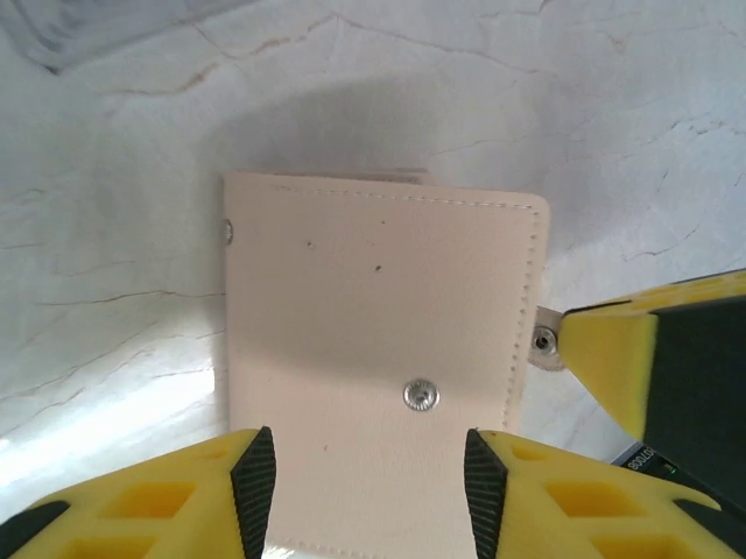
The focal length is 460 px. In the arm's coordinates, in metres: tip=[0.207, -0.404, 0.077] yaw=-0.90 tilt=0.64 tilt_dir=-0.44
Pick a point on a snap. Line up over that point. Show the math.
Snap: at (420, 394)
Going straight down, the gripper lands at: (289, 388)
Gap right in the picture ≈ 0.027 m
Gap up in the picture ≈ 0.000 m
Picture right, in the arm's axes = (cos(yaw), sin(yaw)) = (cos(-0.90), sin(-0.90)) = (0.622, -0.783)
Picture up, in the arm's axes = (-sin(yaw), cos(yaw)) = (0.783, 0.622)
Move = gap right × picture right + gap up × picture up = 0.027 × (0.622, -0.783) + 0.000 × (0.783, 0.622) = (0.017, -0.021) m
New position = tip + move = (0.207, -0.404) + (0.017, -0.021) = (0.224, -0.425) m
Distance to move = √(0.017² + (-0.021)²) = 0.027 m
Lined up to begin with (within 0.02 m)? 0.027 ≥ 0.02, so no
